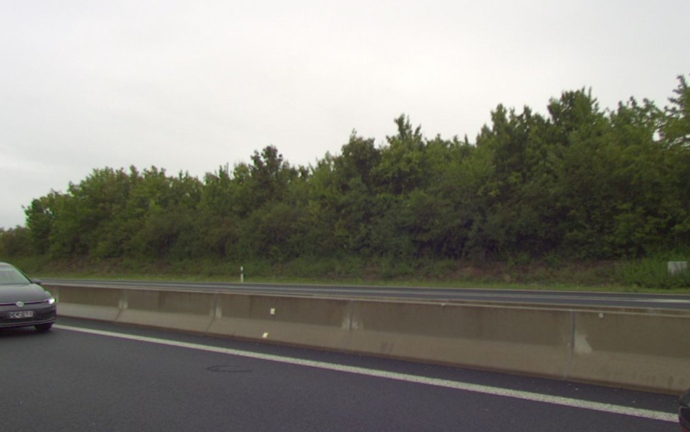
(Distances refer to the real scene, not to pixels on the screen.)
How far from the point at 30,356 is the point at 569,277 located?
2783cm

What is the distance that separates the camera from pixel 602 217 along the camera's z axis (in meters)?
32.7

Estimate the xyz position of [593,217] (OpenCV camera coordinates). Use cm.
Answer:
(1316, 8, 3328)

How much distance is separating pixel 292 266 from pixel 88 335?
32.2 meters

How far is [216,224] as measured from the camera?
5294 cm

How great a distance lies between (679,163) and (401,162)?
17.6m

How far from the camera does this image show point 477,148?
156ft

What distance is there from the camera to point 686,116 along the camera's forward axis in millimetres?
31909

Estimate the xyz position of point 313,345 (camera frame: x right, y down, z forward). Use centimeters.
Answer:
(-50, 199, 984)

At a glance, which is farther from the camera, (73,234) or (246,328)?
(73,234)

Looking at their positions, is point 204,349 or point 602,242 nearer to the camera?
point 204,349

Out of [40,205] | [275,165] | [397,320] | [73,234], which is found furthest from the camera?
[40,205]

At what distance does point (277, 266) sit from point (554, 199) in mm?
20538

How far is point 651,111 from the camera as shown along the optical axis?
32549mm

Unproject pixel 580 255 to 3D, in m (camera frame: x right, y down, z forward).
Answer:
(12.72, 2.07, 33.87)

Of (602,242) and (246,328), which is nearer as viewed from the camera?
(246,328)

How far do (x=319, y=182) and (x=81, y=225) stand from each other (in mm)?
32550

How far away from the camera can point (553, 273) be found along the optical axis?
33110 mm

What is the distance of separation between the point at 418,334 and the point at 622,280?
82.8 feet

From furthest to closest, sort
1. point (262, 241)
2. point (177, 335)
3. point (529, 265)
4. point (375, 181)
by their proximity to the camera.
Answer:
1. point (262, 241)
2. point (375, 181)
3. point (529, 265)
4. point (177, 335)

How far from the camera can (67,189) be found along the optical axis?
67.9 metres

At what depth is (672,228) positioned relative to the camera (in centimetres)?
3278

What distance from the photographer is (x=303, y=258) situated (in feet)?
147
